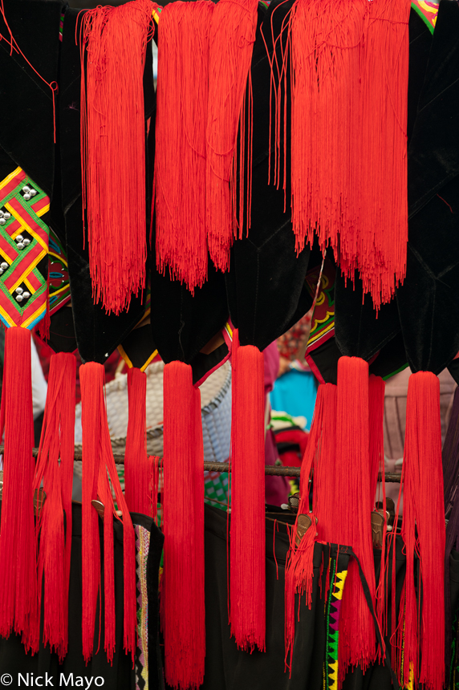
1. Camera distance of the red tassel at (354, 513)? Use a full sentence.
The red tassel at (354, 513) appears at a camera distance of 941 millimetres.
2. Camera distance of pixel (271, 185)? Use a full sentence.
Pixel (271, 185) appears at a camera distance of 957 millimetres.
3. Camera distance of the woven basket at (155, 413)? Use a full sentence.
The woven basket at (155, 413) appears at a camera distance of 1433 millimetres.
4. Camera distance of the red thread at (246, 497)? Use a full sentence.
The red thread at (246, 497) appears at a camera distance of 953 millimetres.
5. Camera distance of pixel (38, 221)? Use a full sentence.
Pixel (38, 221) appears at a camera distance of 980 millimetres.
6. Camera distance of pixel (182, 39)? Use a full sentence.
Pixel (182, 39) appears at a camera distance of 957 millimetres.
